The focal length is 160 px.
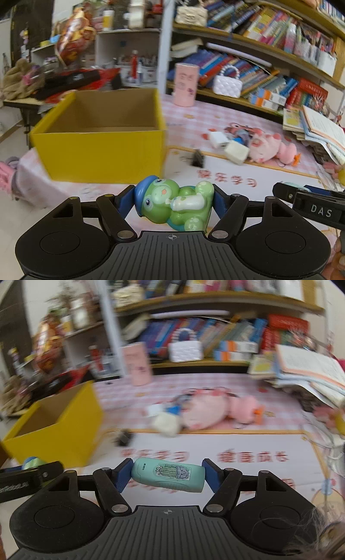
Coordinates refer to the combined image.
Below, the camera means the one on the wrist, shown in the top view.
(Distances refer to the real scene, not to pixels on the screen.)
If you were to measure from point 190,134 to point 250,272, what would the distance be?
0.423 meters

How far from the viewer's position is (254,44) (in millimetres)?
517

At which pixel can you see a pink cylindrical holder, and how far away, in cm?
[185, 84], 54.9 cm

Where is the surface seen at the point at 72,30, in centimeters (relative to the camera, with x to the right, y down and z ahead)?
(-53.0, -61.8, 54.3)

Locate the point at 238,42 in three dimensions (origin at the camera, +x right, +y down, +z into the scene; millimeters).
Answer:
(277, -457, 542)

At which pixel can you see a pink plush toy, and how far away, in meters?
(272, 147), 0.352 meters

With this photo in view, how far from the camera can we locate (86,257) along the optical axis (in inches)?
1.64

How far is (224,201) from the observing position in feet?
0.347

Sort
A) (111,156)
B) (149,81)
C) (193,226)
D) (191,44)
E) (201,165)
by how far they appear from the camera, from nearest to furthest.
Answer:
(193,226) < (111,156) < (201,165) < (191,44) < (149,81)

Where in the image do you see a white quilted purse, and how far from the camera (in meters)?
(227,85), 0.630 meters

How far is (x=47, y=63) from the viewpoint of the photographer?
80.2cm

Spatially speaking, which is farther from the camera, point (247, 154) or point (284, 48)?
point (284, 48)

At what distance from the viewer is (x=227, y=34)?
50.1 centimetres

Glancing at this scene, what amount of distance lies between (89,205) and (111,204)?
1.5 centimetres

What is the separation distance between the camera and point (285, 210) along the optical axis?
7.1 centimetres

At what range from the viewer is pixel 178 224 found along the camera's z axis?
0.109 meters

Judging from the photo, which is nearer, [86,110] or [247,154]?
[247,154]

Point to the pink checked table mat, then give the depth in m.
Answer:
[237, 121], 0.567 m

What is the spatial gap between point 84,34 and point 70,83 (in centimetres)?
30.7

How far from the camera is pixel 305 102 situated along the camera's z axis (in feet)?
2.123

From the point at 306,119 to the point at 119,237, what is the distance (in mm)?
697

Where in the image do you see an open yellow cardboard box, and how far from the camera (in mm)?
[103, 155], 243 mm
